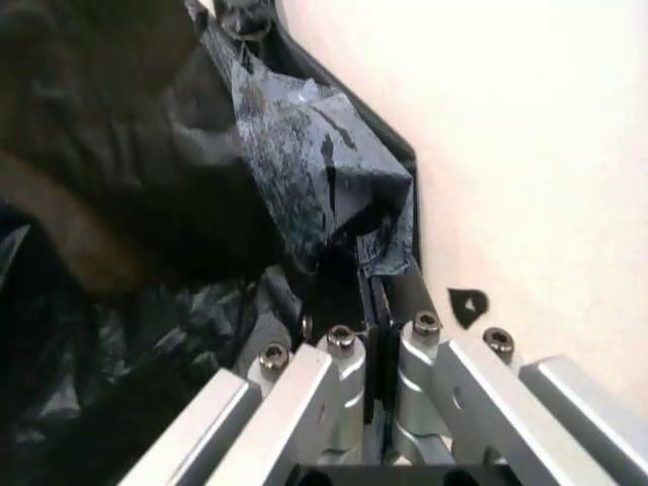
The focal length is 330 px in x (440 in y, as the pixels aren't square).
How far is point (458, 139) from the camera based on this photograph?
0.328 metres

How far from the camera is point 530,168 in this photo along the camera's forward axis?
0.323m

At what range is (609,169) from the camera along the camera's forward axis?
0.307 meters

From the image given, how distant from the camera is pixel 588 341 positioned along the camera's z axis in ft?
1.225

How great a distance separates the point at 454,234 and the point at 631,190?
0.524 feet

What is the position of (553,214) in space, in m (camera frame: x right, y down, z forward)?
(0.238, -0.022, 0.333)

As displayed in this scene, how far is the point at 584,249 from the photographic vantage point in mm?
338

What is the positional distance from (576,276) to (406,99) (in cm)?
23.4

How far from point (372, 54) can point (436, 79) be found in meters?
0.065

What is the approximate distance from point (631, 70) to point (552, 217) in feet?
0.359

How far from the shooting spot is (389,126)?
1.084 ft

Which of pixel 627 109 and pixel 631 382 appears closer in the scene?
pixel 627 109

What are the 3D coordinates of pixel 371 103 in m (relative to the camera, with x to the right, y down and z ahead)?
(0.052, -0.107, 0.337)

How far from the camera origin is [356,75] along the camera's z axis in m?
0.330

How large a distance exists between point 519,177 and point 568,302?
0.424ft

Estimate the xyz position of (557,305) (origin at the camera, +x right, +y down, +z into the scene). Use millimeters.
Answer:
(268, 53, 367)

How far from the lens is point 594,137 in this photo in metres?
0.300

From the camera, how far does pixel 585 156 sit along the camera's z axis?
0.308m

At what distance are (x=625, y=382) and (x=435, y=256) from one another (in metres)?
0.250

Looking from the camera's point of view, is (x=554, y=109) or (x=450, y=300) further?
(x=450, y=300)
